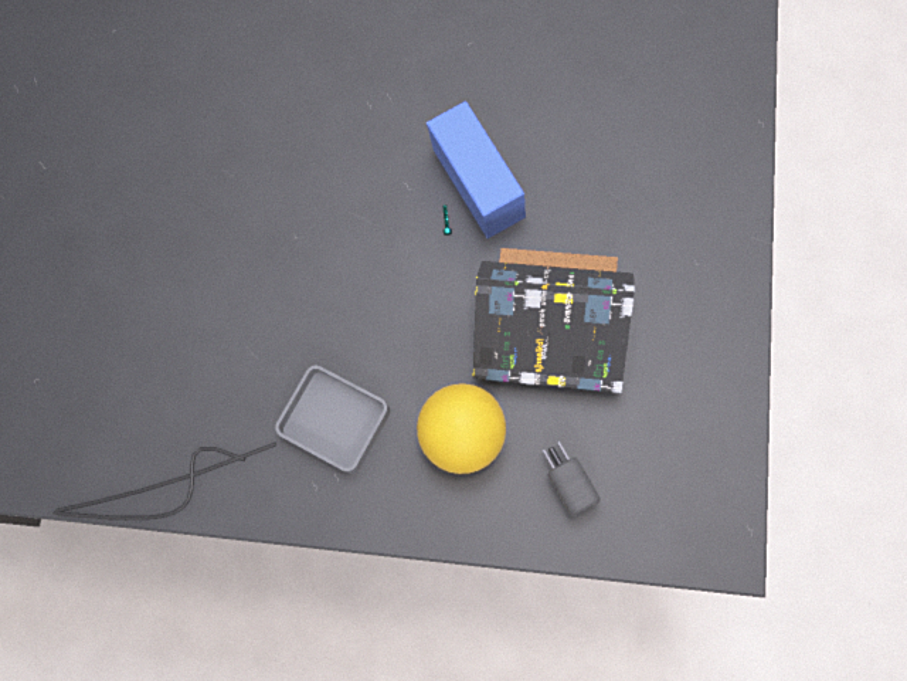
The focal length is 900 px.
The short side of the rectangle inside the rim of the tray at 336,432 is 58 mm.
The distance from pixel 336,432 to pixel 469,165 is 237 mm.
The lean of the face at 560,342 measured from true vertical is 47°.
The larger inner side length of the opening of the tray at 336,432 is 69 mm.
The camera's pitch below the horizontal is 74°.
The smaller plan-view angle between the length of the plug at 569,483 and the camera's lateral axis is 62°.
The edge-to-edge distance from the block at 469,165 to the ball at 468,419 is 132 mm.
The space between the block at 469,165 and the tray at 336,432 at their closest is 160 mm.
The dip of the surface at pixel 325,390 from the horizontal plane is 0°.
